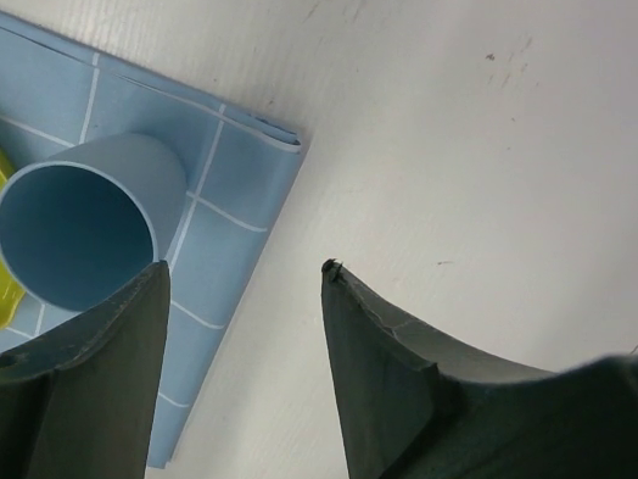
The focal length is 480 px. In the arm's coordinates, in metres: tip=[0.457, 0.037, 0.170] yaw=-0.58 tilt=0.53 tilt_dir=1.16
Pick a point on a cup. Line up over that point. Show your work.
Cup: at (87, 216)
Spot straight below the gripper: (271, 155)
Offset right in the image ≈ -0.104 m
Offset up in the image ≈ -0.029 m
Image right, in the arm's axes = (cos(yaw), sin(yaw)) = (cos(-0.58), sin(-0.58)) = (0.836, -0.548)
Image up, in the arm's axes = (-sin(yaw), cos(yaw)) = (0.548, 0.836)
Move = offset right · image right + offset up · image up = -0.104 · (0.836, -0.548) + (-0.029) · (0.548, 0.836) = (-0.103, 0.033) m
New position = tip + move = (0.457, 0.037) + (-0.103, 0.033) = (0.354, 0.070) m
Length of the move = √((-0.103)² + 0.033²) = 0.108 m
Already lined up (within 0.02 m)? 0.108 ≥ 0.02, so no
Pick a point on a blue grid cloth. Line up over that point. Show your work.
Blue grid cloth: at (46, 94)
Spot straight below the gripper: (271, 155)
Offset right in the image ≈ -0.142 m
Offset up in the image ≈ 0.034 m
Image right, in the arm's axes = (cos(yaw), sin(yaw)) = (cos(-0.58), sin(-0.58)) = (0.836, -0.548)
Image up, in the arm's axes = (-sin(yaw), cos(yaw)) = (0.548, 0.836)
Move = offset right · image right + offset up · image up = -0.142 · (0.836, -0.548) + 0.034 · (0.548, 0.836) = (-0.100, 0.106) m
New position = tip + move = (0.457, 0.037) + (-0.100, 0.106) = (0.357, 0.143) m
Length of the move = √((-0.100)² + 0.106²) = 0.146 m
Already lined up (within 0.02 m)? 0.146 ≥ 0.02, so no
